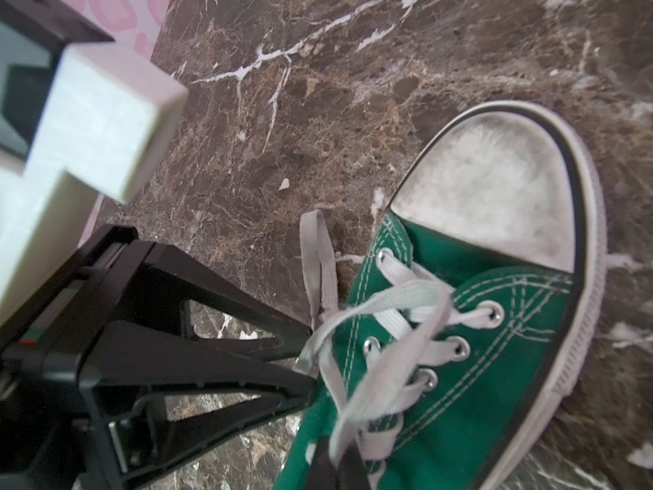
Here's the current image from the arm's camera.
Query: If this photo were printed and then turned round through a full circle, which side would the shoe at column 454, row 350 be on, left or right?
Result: right
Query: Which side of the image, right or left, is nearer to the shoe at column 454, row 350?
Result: right
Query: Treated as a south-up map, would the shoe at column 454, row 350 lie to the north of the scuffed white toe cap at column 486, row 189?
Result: yes
